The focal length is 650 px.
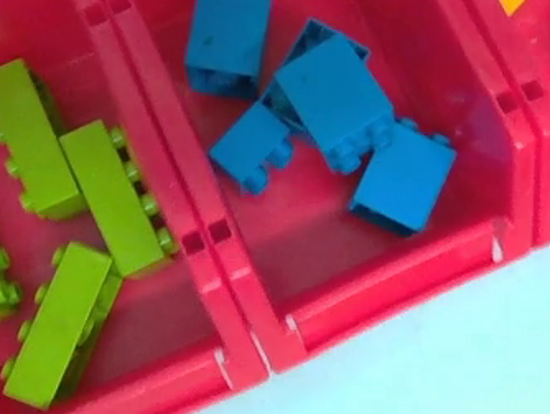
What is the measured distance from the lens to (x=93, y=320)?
278 millimetres

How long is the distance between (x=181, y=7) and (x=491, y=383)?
222mm

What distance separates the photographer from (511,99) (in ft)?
0.756

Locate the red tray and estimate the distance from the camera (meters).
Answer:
(221, 251), 0.218 meters

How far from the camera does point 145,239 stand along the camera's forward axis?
265 millimetres

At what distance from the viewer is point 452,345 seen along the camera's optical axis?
293mm

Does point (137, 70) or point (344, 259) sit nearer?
point (137, 70)

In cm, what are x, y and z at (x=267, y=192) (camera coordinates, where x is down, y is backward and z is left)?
(-0.7, -29.9, 0.3)

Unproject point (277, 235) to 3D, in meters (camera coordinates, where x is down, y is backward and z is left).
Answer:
(0.013, -0.296, -0.001)

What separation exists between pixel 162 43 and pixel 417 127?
0.411ft

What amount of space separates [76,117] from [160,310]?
0.095m

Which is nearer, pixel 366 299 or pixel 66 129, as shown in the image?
pixel 366 299

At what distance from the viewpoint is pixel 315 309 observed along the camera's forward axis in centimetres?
24.9

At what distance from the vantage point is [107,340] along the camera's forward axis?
0.289 meters

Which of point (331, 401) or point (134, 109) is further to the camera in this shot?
point (331, 401)

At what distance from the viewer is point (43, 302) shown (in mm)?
259

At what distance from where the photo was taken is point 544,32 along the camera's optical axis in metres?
0.314

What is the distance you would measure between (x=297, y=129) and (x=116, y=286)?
0.340ft
